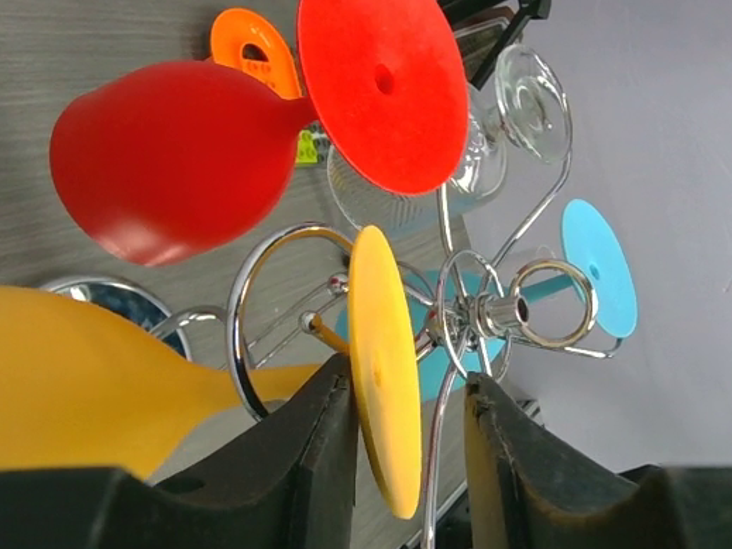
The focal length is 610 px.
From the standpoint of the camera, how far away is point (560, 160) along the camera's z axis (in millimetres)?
278

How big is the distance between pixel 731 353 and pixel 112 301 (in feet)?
2.31

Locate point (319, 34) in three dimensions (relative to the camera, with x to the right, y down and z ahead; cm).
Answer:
(-1.2, -6.5, 17.1)

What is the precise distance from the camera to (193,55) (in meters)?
0.57

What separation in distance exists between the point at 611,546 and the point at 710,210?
77.7 centimetres

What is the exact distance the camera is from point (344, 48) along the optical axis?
180 millimetres

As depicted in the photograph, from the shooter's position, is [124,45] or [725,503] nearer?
[725,503]

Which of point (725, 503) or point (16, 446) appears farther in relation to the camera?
point (16, 446)

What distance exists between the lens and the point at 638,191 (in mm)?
744

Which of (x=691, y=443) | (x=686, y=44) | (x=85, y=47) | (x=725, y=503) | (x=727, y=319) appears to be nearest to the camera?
(x=725, y=503)

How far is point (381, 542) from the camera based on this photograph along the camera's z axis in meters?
0.63

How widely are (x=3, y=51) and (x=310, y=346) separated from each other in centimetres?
33.7

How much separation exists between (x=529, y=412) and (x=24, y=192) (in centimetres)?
73.5

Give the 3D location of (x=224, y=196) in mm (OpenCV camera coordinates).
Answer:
(-53, -30, 242)

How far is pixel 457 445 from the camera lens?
30.04 inches

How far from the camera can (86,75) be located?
491 millimetres

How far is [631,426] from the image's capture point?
0.84 metres

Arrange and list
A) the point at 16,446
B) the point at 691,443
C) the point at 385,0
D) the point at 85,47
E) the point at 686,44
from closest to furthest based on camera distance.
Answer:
the point at 16,446
the point at 385,0
the point at 85,47
the point at 686,44
the point at 691,443

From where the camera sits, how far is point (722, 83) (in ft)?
2.15

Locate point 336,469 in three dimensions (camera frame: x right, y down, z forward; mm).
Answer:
(-4, 29, 90)

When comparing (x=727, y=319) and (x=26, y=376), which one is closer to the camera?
(x=26, y=376)

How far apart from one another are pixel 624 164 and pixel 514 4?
313 mm

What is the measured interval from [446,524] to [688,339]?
15.45 inches
